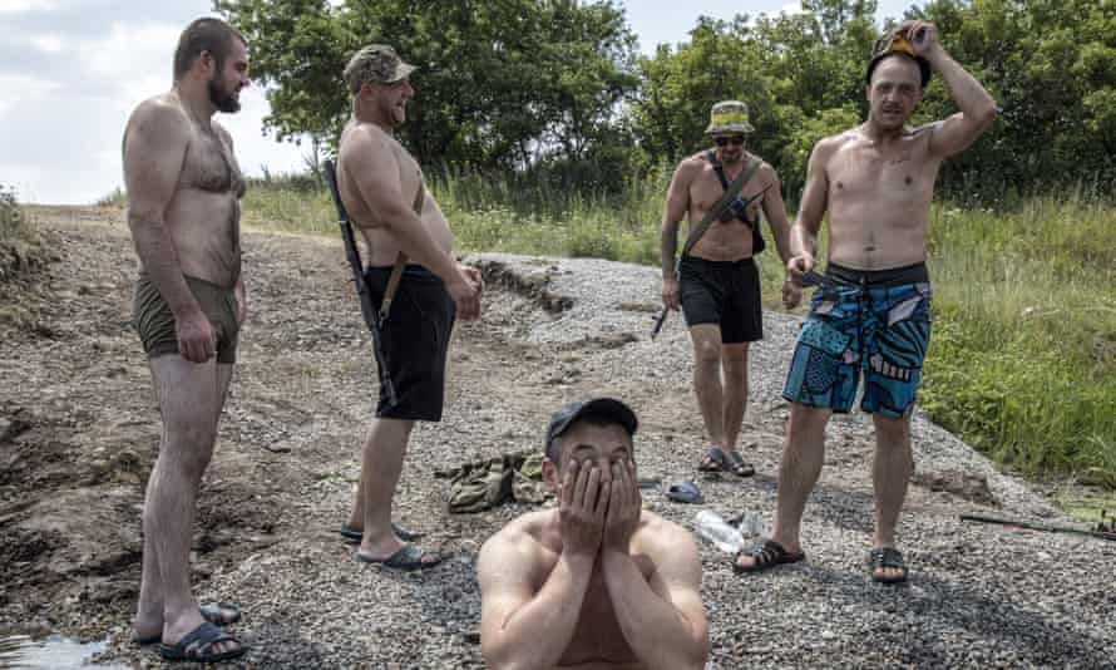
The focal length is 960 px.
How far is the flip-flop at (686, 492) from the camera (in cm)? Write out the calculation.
Endpoints: (664, 494), (701, 494)
True size ≈ 20.1 cm
Apparent size = 701 - 664 = 37 px
Distance = focal length * true size / apparent size = 960 * 20.1 / 37 = 521.5 cm
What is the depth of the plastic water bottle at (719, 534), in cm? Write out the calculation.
Endpoints: (695, 515), (742, 548)
True size ≈ 27.9 cm
Apparent size = sqrt((742 - 695)^2 + (548 - 515)^2) = 57 px
Distance = focal length * true size / apparent size = 960 * 27.9 / 57 = 469.9 cm
